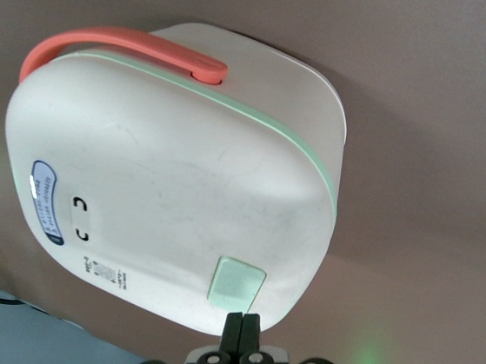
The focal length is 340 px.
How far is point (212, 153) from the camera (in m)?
0.150
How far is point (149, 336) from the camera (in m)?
0.645
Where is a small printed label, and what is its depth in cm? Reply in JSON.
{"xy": [42, 178], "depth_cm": 17.4}
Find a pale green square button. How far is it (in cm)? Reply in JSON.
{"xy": [237, 282], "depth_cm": 18.3}
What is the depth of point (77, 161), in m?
0.161
